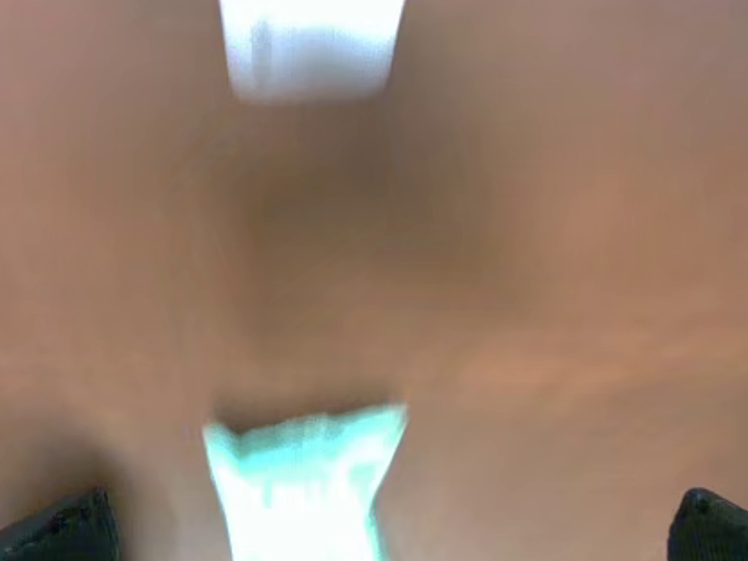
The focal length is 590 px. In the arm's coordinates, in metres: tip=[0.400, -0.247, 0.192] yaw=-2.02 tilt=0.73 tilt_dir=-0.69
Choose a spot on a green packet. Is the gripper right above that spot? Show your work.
Green packet: pixel (301, 468)
Where the gripper would land: (298, 484)
Error right in the picture ≈ 0.001 m
Error up in the picture ≈ 0.007 m
Picture right, in the arm's axes = (cos(yaw), sin(yaw)) = (cos(-2.02), sin(-2.02)) = (-0.434, -0.901)
Picture up, in the arm's axes = (-sin(yaw), cos(yaw)) = (0.901, -0.434)
Move = error right × picture right + error up × picture up = 0.001 × (-0.434, -0.901) + 0.007 × (0.901, -0.434) = (0.006, -0.004) m
Target = tip + move = (0.400, -0.247) + (0.006, -0.004) = (0.406, -0.251) m
Length of the move = √(0.006² + (-0.004)²) = 0.007 m
Lined up (within 0.02 m)? 0.007 < 0.02, so yes
